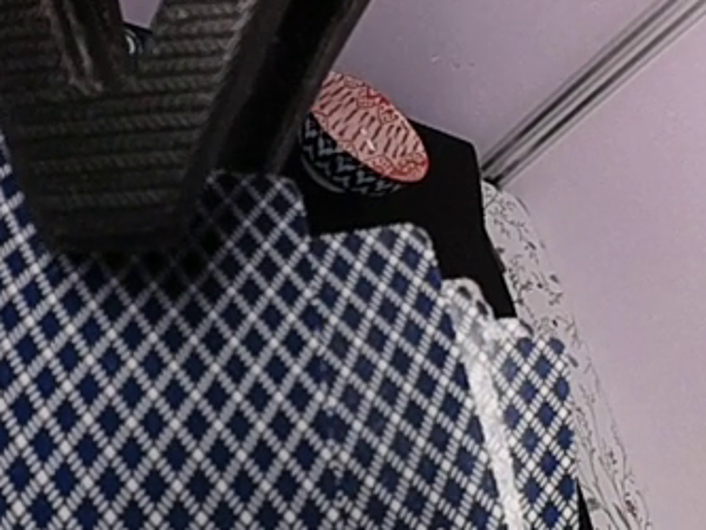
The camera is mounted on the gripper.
Quick sanity check: the spot at 219,526 more than 4 centimeters out from the camera? Answer yes or no. Yes
Tell me the distance from the viewpoint to the spot at 601,461. In centimetres, please. The spot at 601,461 sits about 58.0 centimeters away.
the camera and the spot at 253,230 less than 3.6 centimeters apart? Answer yes or no. No
